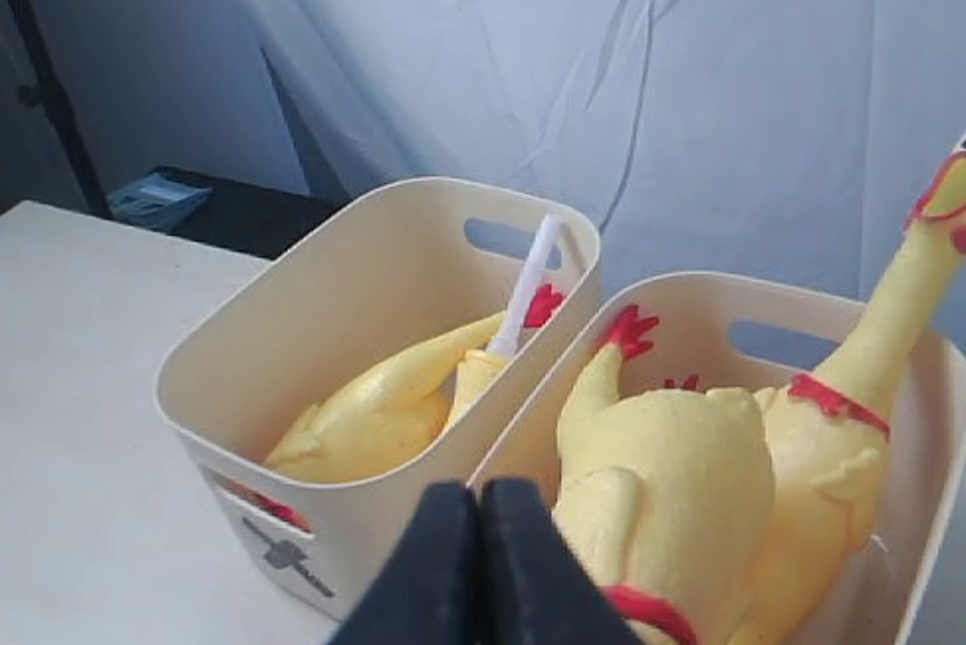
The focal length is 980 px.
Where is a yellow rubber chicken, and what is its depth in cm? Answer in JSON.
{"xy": [665, 499], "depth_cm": 35.9}
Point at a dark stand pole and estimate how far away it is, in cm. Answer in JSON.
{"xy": [52, 98], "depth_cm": 104.6}
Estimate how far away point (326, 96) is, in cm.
102.9
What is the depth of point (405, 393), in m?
0.578
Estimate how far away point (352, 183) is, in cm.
112.4
